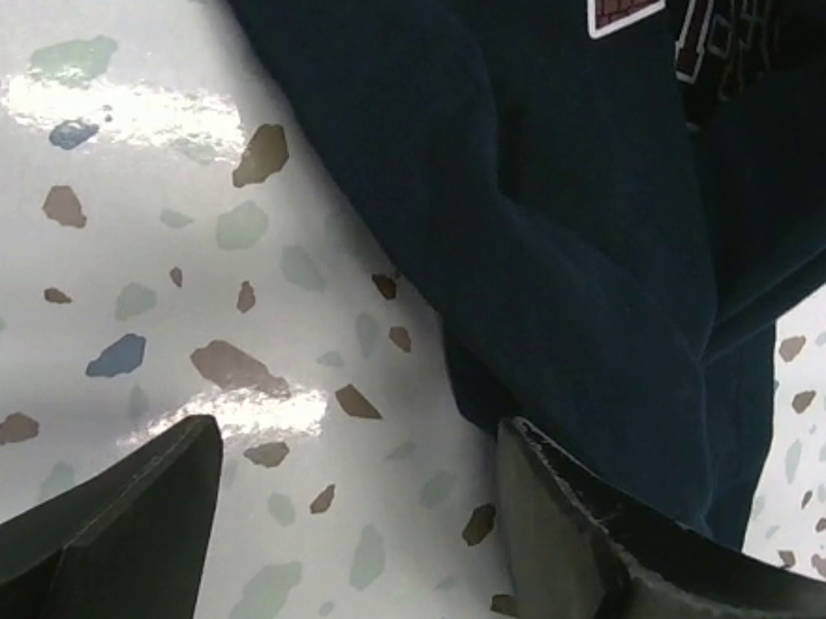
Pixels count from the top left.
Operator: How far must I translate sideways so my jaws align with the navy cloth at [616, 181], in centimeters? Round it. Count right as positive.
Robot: 7
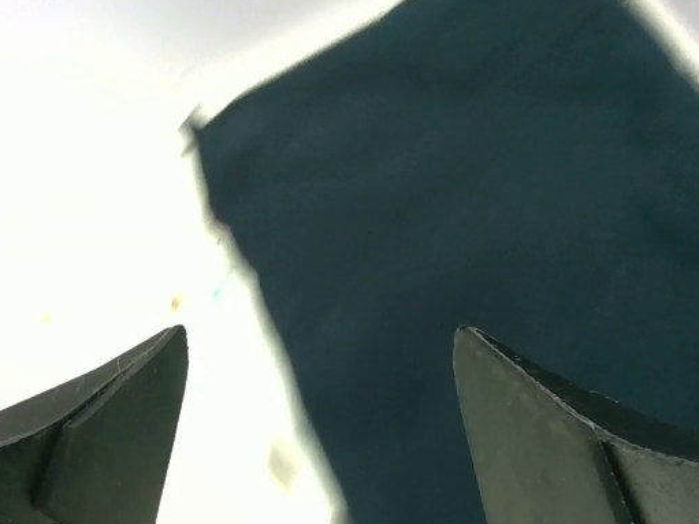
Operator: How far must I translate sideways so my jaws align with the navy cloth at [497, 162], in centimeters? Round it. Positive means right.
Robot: 8
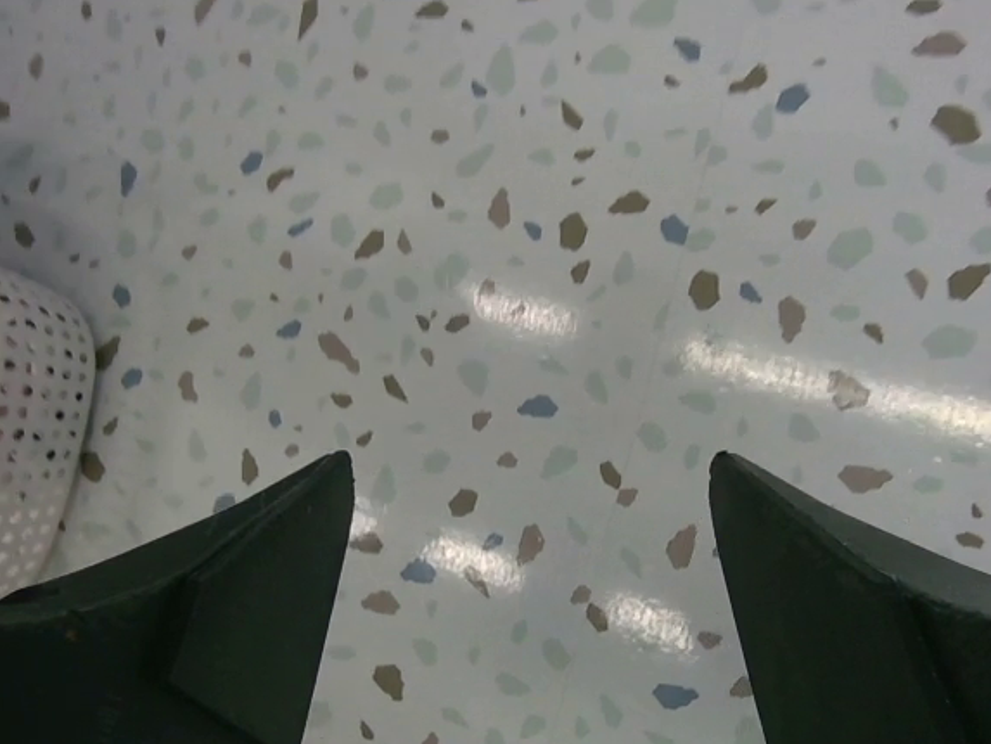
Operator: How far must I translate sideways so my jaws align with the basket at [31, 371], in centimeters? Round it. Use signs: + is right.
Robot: -26
